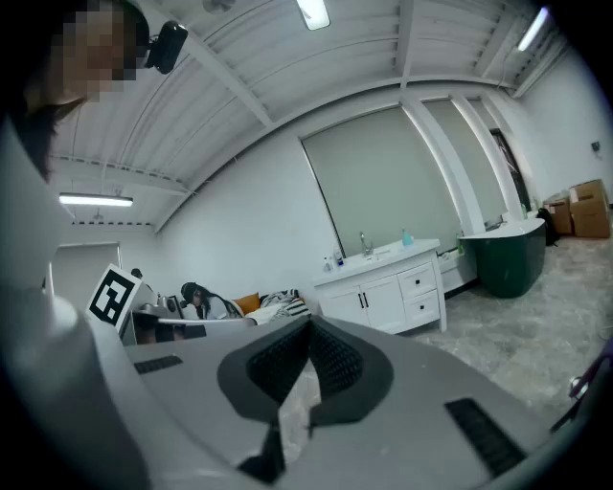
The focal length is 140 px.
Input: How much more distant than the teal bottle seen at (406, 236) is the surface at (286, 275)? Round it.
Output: roughly 0.5 m
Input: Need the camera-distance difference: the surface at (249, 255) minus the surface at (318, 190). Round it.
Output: roughly 0.3 m
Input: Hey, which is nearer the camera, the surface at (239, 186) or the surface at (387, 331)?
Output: the surface at (387, 331)
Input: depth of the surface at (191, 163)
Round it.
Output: roughly 1.8 m
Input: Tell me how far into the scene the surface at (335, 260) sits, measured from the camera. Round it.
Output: roughly 1.5 m
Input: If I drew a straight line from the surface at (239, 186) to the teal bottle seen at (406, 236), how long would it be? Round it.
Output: roughly 2.2 m
